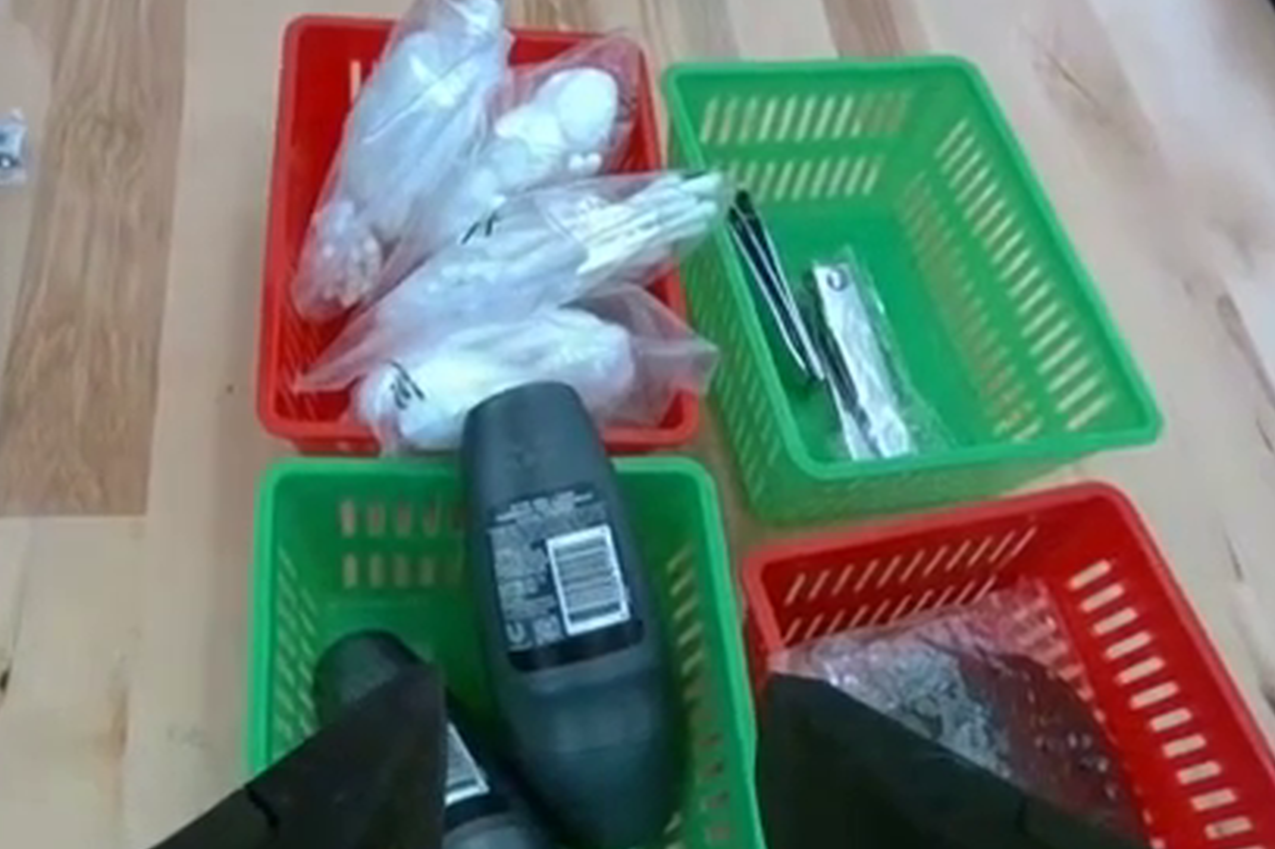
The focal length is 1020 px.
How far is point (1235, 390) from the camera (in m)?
0.366
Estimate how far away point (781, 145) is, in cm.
35.5
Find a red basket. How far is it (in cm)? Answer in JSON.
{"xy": [333, 45], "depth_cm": 31.9}
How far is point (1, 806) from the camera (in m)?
0.258
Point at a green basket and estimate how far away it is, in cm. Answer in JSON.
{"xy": [361, 515], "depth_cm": 25.9}
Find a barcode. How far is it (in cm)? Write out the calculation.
Location: (577, 552)
Edge pixels: (575, 535), (598, 626)
Apparent size = sqrt((598 - 575)^2 + (626 - 535)^2) = 94 px
Actual size: about 2.1 cm
Depth = focal length * actual size / apparent size = 1020 * 2.1 / 94 = 22.8 cm
